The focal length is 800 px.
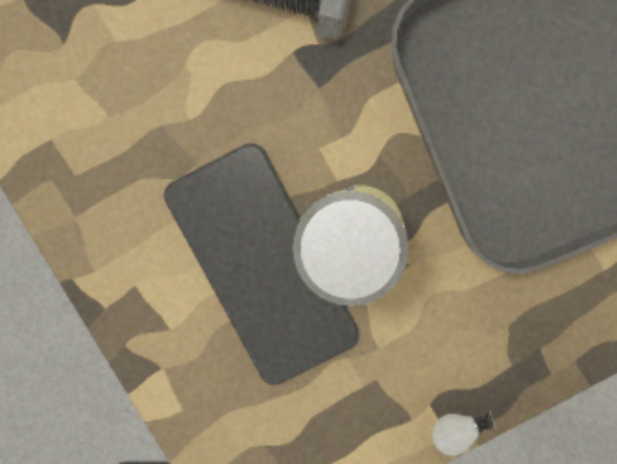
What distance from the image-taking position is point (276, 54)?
49.5 cm

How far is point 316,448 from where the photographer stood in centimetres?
51.1

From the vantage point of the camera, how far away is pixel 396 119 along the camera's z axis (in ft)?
1.61

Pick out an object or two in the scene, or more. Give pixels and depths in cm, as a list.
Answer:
- can (351, 246): 36.4 cm
- phone (257, 265): 49.7 cm
- tray (597, 78): 47.3 cm
- bulb (459, 431): 47.7 cm

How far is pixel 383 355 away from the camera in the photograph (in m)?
0.50

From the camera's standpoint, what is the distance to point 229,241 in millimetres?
498
